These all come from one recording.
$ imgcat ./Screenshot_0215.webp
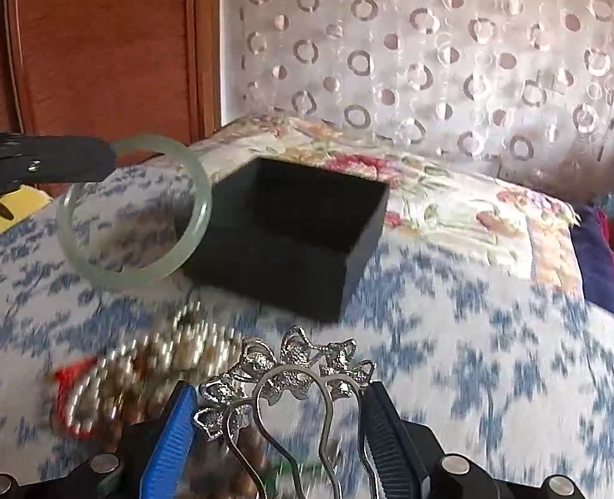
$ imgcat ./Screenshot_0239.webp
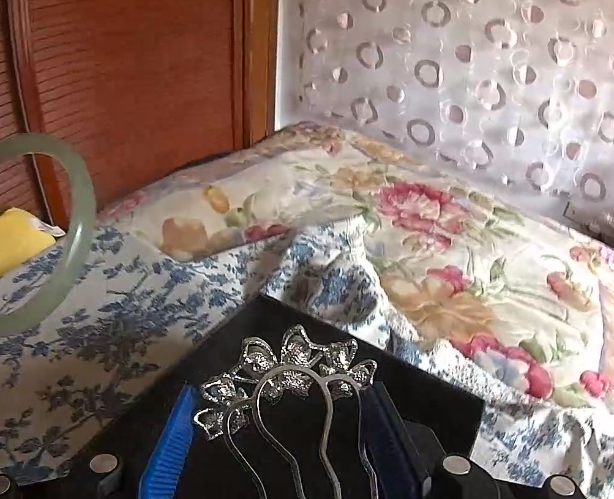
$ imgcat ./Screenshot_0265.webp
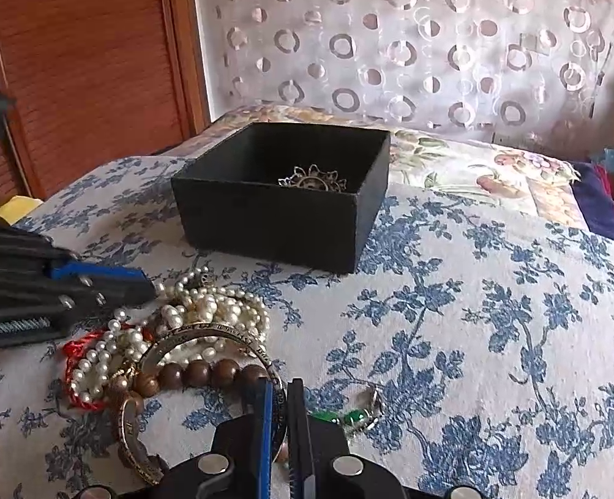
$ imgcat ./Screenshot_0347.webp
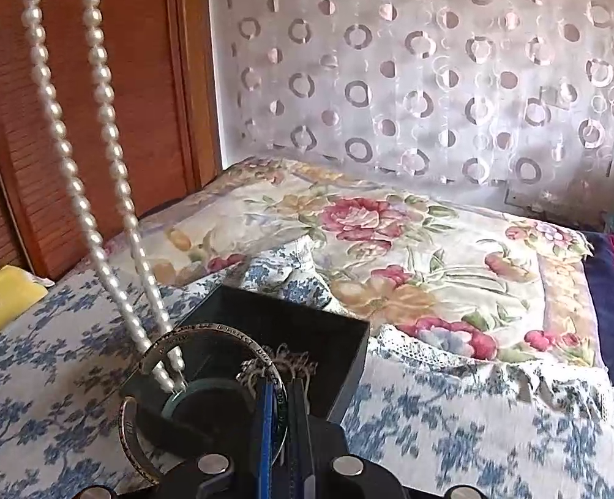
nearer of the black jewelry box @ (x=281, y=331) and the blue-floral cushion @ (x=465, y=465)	blue-floral cushion
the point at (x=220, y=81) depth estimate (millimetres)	2161
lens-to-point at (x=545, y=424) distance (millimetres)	231
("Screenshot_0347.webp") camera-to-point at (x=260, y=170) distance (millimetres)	1395
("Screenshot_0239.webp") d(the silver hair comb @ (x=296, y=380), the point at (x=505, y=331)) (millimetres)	647
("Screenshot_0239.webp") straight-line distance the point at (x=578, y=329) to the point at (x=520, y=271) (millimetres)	210
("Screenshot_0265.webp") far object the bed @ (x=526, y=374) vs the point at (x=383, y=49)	point at (x=383, y=49)
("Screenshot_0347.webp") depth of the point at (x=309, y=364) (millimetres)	284
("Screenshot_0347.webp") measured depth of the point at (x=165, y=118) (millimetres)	1192
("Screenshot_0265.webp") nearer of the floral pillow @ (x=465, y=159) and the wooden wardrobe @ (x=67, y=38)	wooden wardrobe
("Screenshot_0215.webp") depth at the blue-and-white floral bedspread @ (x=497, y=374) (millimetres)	220
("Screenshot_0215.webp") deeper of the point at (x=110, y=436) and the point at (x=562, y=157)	point at (x=562, y=157)
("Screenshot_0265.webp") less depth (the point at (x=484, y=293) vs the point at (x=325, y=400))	point at (x=325, y=400)
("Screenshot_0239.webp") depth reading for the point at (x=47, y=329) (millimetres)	229
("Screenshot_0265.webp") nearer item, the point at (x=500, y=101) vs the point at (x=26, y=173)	point at (x=26, y=173)
